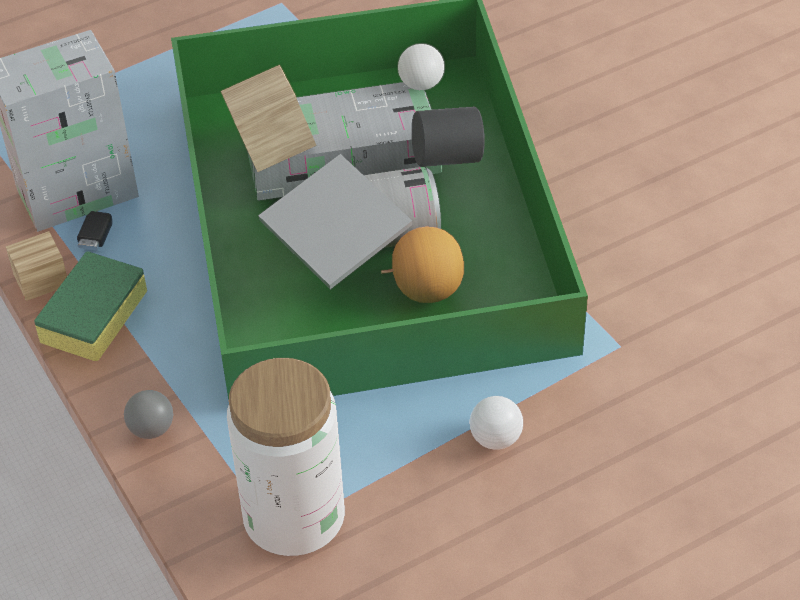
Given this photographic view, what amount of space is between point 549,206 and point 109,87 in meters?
0.393

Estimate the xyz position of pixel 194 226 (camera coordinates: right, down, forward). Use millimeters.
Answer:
(-187, -67, 1566)

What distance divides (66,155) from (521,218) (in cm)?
41.0

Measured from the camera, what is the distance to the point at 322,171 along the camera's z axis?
1493 millimetres

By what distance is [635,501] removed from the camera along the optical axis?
1353 mm

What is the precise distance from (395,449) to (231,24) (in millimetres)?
569

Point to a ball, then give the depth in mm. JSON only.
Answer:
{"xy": [148, 414], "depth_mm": 1378}

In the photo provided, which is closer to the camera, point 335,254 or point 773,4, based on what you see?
point 335,254

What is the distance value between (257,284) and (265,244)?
49 millimetres

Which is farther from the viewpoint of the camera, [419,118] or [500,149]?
[500,149]

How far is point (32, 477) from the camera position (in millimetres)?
2466

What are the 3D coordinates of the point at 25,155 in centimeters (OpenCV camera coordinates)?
(-32.6, -12.6, 149.8)

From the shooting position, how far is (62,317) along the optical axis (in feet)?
4.779

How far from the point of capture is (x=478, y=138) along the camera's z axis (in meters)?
1.503

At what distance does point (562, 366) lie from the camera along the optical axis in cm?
144.6

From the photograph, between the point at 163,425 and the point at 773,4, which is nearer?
the point at 163,425

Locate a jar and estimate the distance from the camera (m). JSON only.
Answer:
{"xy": [286, 456], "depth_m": 1.225}

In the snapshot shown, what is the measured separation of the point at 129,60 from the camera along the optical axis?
1724 millimetres

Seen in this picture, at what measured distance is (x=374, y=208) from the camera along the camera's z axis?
1474 mm
